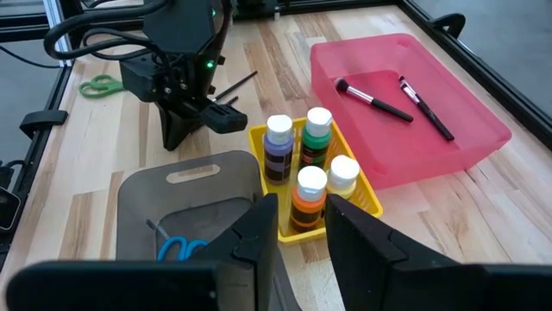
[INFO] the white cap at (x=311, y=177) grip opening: 0.026 metres
